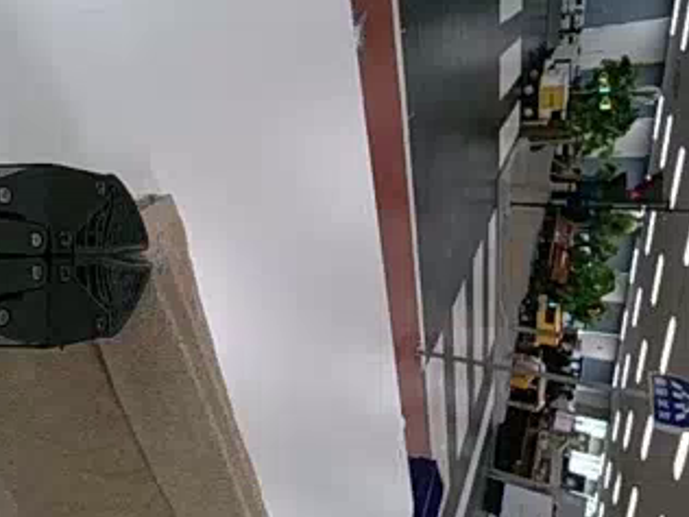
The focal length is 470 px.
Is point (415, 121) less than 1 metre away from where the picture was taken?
No

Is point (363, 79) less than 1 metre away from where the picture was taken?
No

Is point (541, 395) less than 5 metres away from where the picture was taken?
No

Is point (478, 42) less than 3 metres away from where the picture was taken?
No

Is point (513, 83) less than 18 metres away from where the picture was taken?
Yes

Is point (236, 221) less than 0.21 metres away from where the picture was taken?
No

